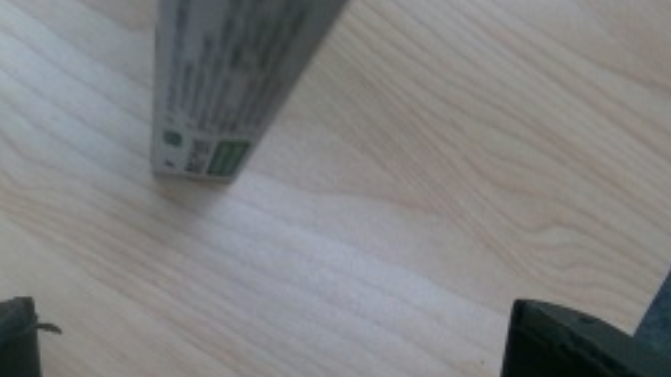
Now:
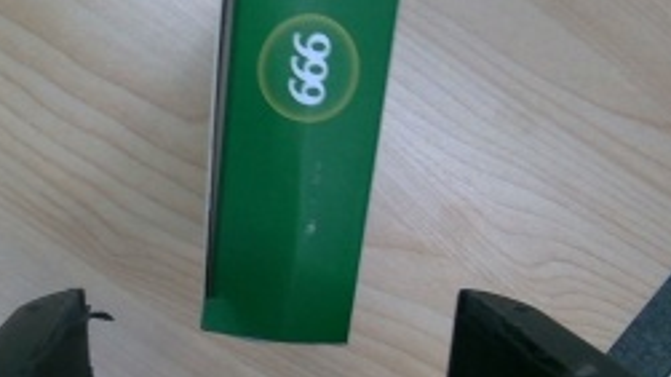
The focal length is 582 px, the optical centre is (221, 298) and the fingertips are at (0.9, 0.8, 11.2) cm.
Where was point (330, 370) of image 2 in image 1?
[303, 356]
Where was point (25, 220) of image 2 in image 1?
out of view
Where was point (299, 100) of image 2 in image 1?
out of view
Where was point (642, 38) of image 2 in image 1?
out of view
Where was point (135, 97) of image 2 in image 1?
out of view
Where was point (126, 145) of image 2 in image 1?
[46, 48]
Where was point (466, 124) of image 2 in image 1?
[448, 62]
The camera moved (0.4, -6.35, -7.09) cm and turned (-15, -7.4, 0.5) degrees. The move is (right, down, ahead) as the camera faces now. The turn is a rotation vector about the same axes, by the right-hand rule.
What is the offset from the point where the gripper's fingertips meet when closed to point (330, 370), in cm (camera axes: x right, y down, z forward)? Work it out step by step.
In image 1: (303, 356)
Lens distortion: small
Corrected for the turn = (303, 356) rotated by (15, 7.4, -0.5) degrees = (383, 201)
Disparity in y = 201 - 370 = -169 px
Pixels from centre = 201 - 298 = -97 px
Depth = (focal length × move down - pixels from centre × move ahead) / disparity = (582 × (-6.35) - (-97) × (-7.09)) / (-169) = (-3695.7 - 687.73) / (-169) = -4383.43 / (-169) = 25.9 cm
Right of the camera = (x - centre x) × depth / focal length = (330 - 221) × 25.9 / 582 = 4.9 cm
Down from the camera = (y - centre y) × depth / focal length = (370 - 298) × 25.9 / 582 = 3.2 cm
Offset = (right, down, depth) - fingertips = (4.9, 3.2, 25.9) - (0.9, 0.8, 11.2) = (4.0, 2.4, 14.7) cm
Is that point where the fingertips would close? no
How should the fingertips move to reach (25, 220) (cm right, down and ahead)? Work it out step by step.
In image 1: out of view, so can't triangulate
Depth ≈ 23.9 cm
Right of the camera = (x - centre x) × depth / focal length = (25 - 221) × 23.9 / 582 = -8.0 cm
Down from the camera = (y - centre y) × depth / focal length = (220 - 298) × 23.9 / 582 = -3.2 cm
Offset = (right, down, depth) - fingertips = (-8.0, -3.2, 23.9) - (0.9, 0.8, 11.2) = (-8.9, -4.0, 12.7) cm
Is that point where the fingertips would close? no
